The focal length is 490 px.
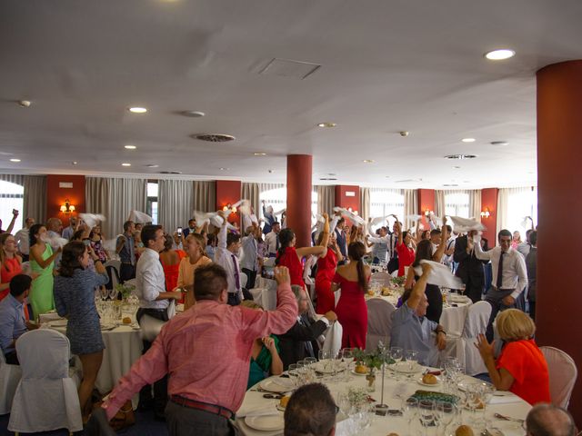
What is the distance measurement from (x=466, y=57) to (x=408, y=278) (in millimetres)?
2406

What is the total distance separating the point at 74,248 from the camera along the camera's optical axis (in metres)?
3.96

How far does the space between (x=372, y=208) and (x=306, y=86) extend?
53.7 ft

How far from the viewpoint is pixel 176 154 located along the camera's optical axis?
10.9 m

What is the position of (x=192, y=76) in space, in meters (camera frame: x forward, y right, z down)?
(4.69, -0.95, -1.36)

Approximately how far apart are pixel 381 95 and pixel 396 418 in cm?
368

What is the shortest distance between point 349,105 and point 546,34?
264 centimetres

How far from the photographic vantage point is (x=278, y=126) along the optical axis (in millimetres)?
7328

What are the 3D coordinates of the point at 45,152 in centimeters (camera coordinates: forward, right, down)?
(1062, -535, -144)

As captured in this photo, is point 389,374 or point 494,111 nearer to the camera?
point 389,374

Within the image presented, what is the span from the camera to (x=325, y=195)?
65.3 feet

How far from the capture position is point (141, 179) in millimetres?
16938

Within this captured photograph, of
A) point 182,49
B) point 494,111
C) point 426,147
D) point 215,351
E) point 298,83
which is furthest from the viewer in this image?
point 426,147

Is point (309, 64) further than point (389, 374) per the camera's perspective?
Yes

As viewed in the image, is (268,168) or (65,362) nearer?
(65,362)

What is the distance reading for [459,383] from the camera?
10.2ft

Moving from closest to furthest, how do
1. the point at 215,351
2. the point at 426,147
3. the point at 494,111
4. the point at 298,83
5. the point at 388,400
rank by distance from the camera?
the point at 215,351 < the point at 388,400 < the point at 298,83 < the point at 494,111 < the point at 426,147

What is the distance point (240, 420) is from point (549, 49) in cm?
352

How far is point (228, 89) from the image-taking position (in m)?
5.18

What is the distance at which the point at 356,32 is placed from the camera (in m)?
3.49

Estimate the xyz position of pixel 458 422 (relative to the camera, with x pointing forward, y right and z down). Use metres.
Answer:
(2.47, 0.85, 1.04)

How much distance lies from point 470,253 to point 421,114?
2.72 metres

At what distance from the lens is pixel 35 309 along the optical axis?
6027 millimetres
